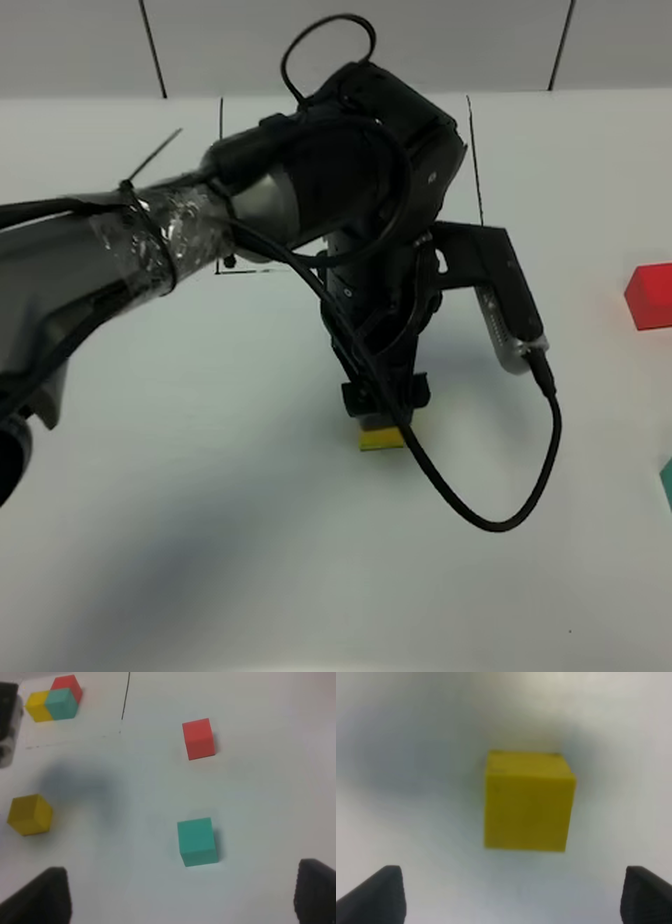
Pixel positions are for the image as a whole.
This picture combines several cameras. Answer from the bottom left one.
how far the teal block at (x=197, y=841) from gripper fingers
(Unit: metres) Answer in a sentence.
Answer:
The teal block at (x=197, y=841) lies roughly 0.232 metres from the fingertips.
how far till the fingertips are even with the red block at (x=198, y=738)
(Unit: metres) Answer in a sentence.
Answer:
Along the tool axis, the red block at (x=198, y=738) sits beyond the tool tip by 0.347 metres.
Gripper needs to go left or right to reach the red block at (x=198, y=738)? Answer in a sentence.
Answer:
With respect to the fingers, the red block at (x=198, y=738) is located on the right.
